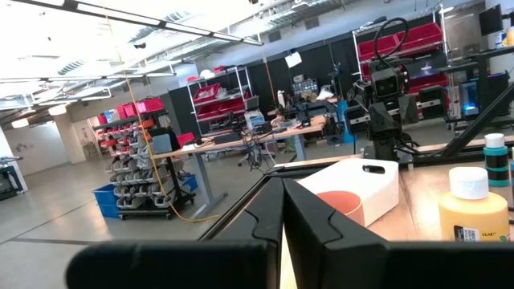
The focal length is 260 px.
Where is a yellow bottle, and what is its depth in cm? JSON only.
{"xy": [474, 209], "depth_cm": 22.2}
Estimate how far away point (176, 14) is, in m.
4.03
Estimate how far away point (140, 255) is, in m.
0.04
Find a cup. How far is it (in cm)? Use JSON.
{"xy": [343, 200], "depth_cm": 33.7}
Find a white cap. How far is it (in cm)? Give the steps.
Location: (468, 177)
Edge pixels: (469, 167), (469, 198)
Apparent span = 198 − 167 = 31 px
True span ≈ 2.8 cm
Depth = focal length × true span / apparent span = 260 × 2.8 / 31 = 23.5 cm
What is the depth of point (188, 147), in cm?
262.4
